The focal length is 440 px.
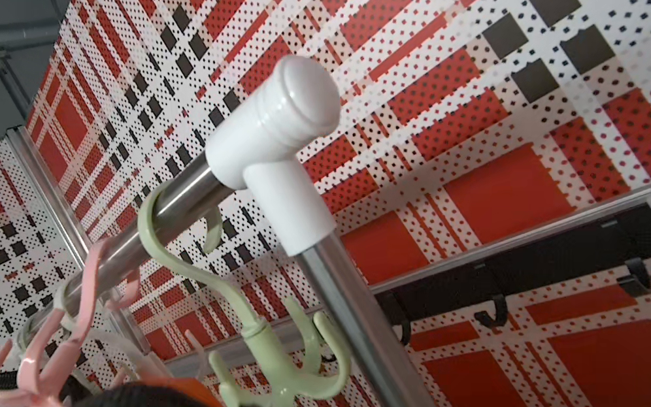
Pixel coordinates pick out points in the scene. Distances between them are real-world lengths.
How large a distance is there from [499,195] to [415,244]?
0.080 meters

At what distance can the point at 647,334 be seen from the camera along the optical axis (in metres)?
0.372

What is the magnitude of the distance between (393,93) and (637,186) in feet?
0.536

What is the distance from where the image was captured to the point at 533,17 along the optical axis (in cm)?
31.7

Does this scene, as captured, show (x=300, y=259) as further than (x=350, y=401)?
No

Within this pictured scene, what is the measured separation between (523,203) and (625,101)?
0.085m

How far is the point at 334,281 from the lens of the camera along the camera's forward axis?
176 millimetres

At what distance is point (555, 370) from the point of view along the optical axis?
41.5cm

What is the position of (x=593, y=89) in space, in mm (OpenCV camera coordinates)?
(160, -67, 320)

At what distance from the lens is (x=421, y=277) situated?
0.387 m

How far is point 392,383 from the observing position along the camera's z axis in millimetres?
180

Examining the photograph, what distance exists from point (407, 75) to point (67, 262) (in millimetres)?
653

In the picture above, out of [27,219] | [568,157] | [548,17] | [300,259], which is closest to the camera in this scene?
[300,259]

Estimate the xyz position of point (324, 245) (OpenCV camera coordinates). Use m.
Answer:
(-0.002, 0.015, 0.175)

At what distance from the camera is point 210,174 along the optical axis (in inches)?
7.32

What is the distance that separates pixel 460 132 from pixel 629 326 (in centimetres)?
17.3

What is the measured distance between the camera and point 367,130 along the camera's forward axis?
39.6 centimetres

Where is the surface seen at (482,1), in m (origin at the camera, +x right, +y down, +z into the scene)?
(0.100, -0.126, 0.324)

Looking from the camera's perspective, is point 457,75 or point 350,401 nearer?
point 457,75

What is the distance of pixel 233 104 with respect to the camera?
45.4cm

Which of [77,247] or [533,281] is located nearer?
[533,281]

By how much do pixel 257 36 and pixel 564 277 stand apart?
0.300m

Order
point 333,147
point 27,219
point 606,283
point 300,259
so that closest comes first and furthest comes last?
point 300,259 → point 606,283 → point 333,147 → point 27,219
